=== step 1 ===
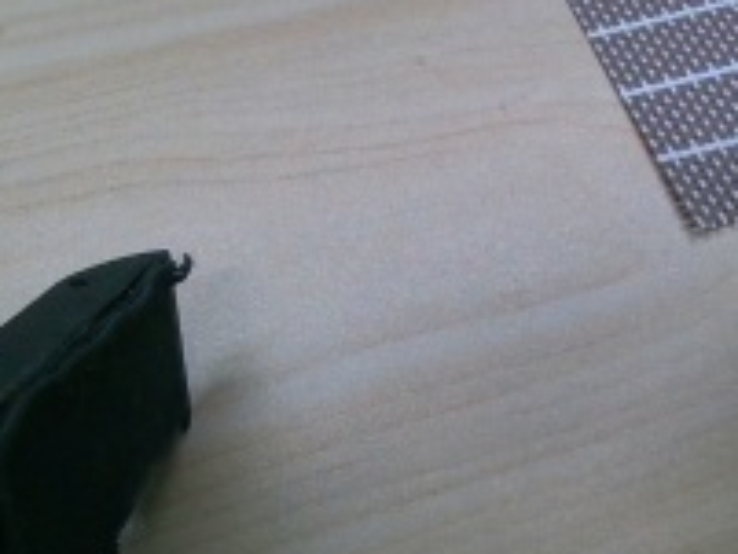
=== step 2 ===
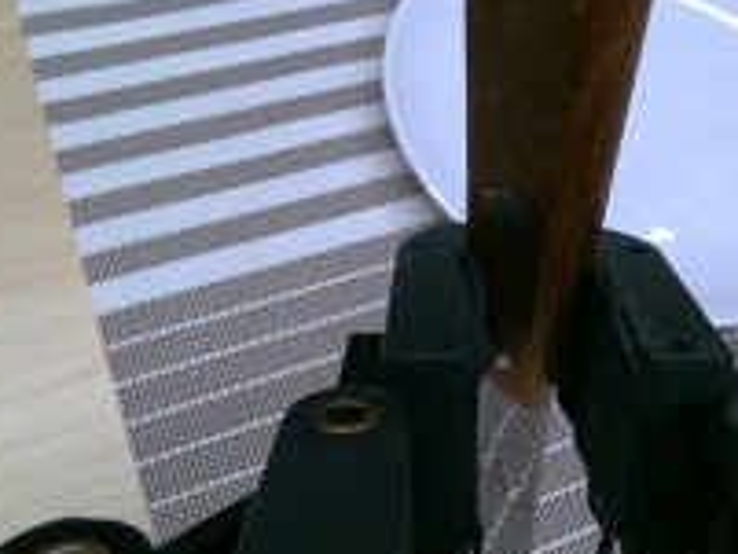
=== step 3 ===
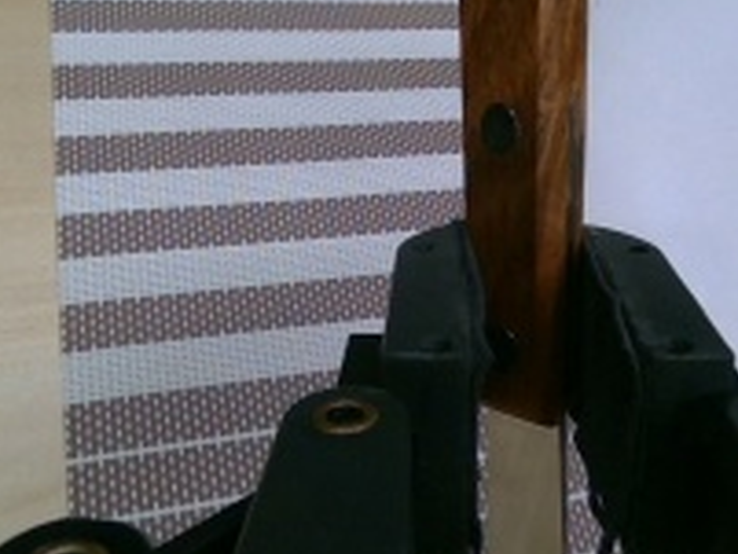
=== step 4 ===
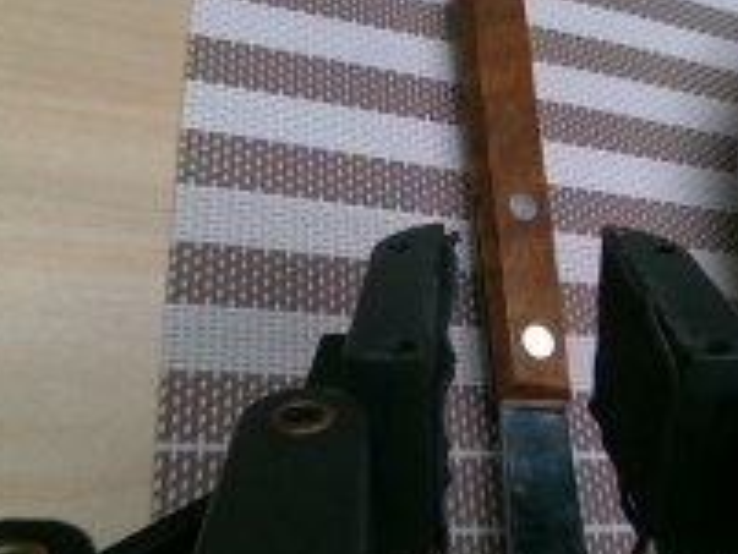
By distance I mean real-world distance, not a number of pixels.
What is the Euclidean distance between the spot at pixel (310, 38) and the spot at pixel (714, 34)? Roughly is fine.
4 inches

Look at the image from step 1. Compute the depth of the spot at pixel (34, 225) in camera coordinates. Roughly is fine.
5 inches

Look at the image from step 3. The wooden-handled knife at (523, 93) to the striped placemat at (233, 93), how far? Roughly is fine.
5 inches

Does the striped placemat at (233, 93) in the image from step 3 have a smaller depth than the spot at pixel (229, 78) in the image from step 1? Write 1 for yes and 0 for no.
0

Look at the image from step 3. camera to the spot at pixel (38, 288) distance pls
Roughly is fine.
7 inches

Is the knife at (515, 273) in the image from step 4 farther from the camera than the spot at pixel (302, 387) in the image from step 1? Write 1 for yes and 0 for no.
1

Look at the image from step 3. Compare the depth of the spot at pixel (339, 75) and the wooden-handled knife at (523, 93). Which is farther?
The spot at pixel (339, 75)

